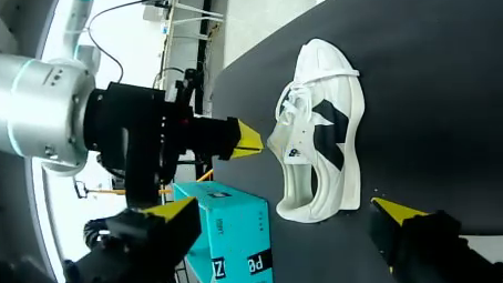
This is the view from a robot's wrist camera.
From the image, the width of the shoe at (321, 103) is estimated at 0.121m.
Looking at the shoe at (321, 103) and the teal shoebox, what sits nearer the lens is the shoe.
